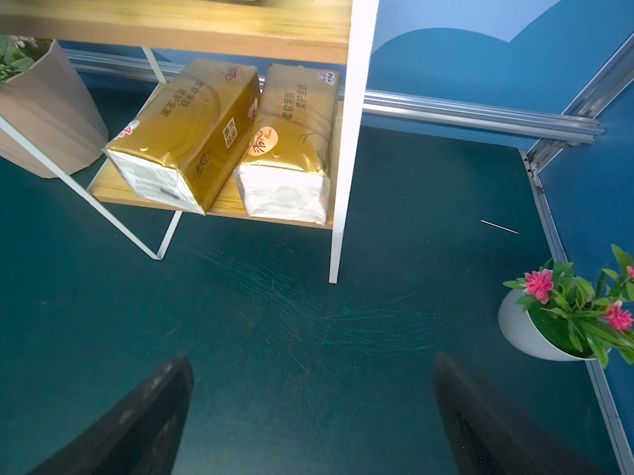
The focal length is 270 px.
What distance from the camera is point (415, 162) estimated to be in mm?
563

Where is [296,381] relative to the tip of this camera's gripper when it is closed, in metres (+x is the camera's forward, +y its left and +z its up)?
(0.264, 0.024, -0.131)

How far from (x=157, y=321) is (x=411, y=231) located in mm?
431

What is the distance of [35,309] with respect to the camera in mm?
385

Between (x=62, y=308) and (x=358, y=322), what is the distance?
44.2 centimetres

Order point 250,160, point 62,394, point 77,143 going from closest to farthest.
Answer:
point 250,160 < point 62,394 < point 77,143

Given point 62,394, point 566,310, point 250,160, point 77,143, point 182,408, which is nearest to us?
point 182,408

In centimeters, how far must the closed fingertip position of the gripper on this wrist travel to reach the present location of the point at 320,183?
16.0

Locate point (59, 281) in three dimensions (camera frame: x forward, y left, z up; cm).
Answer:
(40.6, 40.4, -6.4)

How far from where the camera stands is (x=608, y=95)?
46.8cm

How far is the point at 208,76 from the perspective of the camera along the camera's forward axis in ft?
0.913

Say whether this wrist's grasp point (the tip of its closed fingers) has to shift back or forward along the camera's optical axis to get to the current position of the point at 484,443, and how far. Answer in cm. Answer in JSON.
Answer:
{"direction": "back", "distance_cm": 1.9}

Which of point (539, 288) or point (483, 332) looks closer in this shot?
point (539, 288)

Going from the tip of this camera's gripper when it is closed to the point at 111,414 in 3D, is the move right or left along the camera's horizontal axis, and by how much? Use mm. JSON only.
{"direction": "left", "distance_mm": 48}

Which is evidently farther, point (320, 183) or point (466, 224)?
point (466, 224)

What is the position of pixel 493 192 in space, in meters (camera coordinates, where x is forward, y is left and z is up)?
(0.531, -0.345, 0.083)

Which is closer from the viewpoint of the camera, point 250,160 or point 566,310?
point 250,160

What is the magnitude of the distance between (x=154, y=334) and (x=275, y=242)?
217mm

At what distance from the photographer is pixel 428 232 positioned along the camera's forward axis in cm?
48.2

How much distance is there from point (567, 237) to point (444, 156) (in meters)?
0.262

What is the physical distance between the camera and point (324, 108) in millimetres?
264

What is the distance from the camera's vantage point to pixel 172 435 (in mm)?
85

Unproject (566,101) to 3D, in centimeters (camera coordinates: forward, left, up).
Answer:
(51.5, -47.7, 24.2)

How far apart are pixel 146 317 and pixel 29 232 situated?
278 millimetres

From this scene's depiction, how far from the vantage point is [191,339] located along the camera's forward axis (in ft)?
1.241

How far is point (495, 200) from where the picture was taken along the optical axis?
0.522 m

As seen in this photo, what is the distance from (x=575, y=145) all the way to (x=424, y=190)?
295mm
